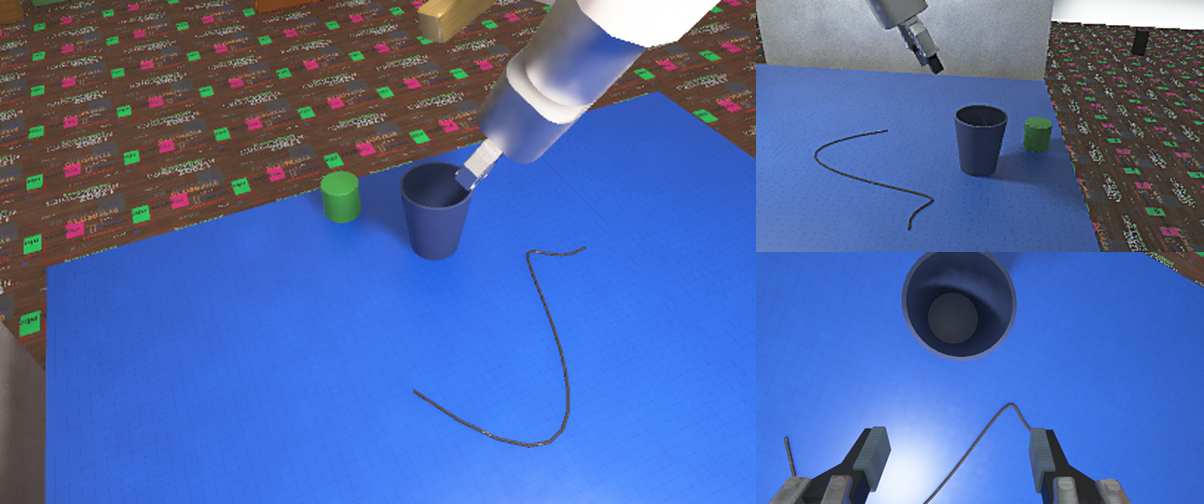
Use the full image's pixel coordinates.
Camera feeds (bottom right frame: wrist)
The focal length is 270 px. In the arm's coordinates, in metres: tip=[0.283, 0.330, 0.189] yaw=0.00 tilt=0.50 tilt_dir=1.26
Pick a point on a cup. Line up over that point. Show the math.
Cup: at (959, 304)
Where the gripper would land: (945, 388)
Offset right in the image ≈ 0.014 m
Offset up in the image ≈ 0.084 m
Image right, in the arm's axes = (cos(yaw), sin(yaw)) = (cos(0.00), sin(0.00)) = (1.000, 0.000)
Image up, in the arm's axes = (-sin(yaw), cos(yaw)) = (0.000, 1.000)
Move = offset right * image right + offset up * image up = 0.014 * (1.000, 0.000) + 0.084 * (0.000, 1.000) = (0.014, 0.084) m
Target = tip + move = (0.283, 0.330) + (0.014, 0.084) = (0.297, 0.414) m
Distance to move = sqrt(0.014^2 + 0.084^2) = 0.085 m
Lined up already (within 0.02 m)? 0.085 >= 0.02, so no
